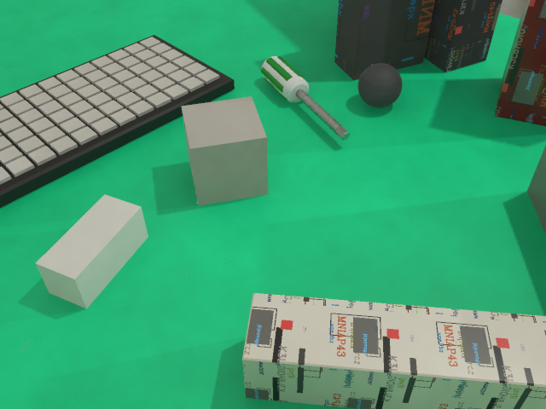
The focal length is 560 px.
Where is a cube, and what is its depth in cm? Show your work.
Position in the image: (226, 150)
Edge pixels: (220, 101), (235, 198)
Apparent size = sqrt((235 - 220)**2 + (198 - 101)**2) = 98 px
True size ~ 7.6 cm
Distance from the camera = focal length * true size / apparent size = 560 * 7.6 / 98 = 43.4 cm
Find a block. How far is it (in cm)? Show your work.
Position in the image: (93, 250)
Edge pixels: (54, 294), (131, 204)
Apparent size = sqrt((131 - 54)**2 + (294 - 204)**2) = 118 px
True size ~ 7.6 cm
Distance from the camera = focal length * true size / apparent size = 560 * 7.6 / 118 = 36.1 cm
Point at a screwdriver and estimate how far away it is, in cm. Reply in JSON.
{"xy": [297, 90], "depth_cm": 51.2}
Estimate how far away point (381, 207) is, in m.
0.423
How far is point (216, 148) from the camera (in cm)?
39.4
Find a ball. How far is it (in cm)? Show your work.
Position in the image: (380, 85)
Edge pixels: (364, 70), (395, 101)
Apparent size = sqrt((395 - 364)**2 + (101 - 70)**2) = 44 px
True size ~ 3.9 cm
Distance from the camera = focal length * true size / apparent size = 560 * 3.9 / 44 = 49.6 cm
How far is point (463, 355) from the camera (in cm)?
28.4
